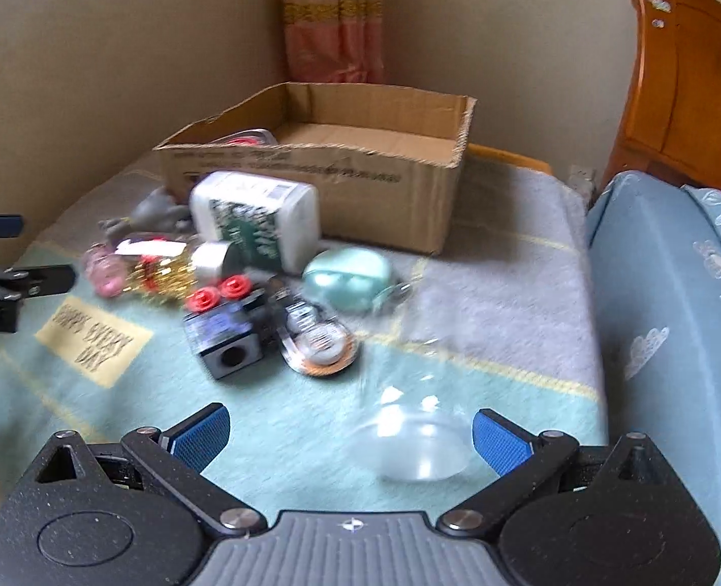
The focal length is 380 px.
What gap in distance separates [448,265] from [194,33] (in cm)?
66.0

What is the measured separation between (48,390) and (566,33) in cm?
128.0

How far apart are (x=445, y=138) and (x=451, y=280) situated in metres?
0.26

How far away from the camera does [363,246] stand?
294 mm

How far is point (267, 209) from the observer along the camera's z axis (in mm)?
231

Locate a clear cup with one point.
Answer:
[411, 430]

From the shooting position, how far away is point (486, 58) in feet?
3.01

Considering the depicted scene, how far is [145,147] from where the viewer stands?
0.54 m

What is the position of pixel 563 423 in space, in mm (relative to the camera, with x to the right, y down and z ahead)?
(117, 72, 185)

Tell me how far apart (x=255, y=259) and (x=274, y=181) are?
0.191ft

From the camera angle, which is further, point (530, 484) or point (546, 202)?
point (546, 202)

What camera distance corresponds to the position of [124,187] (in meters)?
0.39

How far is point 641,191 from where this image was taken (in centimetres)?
69.0

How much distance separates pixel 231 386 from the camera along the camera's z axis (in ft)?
0.66

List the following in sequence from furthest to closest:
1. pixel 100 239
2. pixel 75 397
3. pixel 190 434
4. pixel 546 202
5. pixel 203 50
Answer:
pixel 203 50
pixel 546 202
pixel 100 239
pixel 75 397
pixel 190 434

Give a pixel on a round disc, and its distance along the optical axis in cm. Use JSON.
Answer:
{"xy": [322, 346], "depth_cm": 21.1}

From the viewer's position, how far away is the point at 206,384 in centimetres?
20.3

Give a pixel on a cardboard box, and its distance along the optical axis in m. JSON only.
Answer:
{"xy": [345, 176], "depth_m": 0.257}

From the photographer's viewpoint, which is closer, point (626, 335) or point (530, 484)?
point (530, 484)

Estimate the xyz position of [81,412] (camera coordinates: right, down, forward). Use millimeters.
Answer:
(-176, 72, 182)
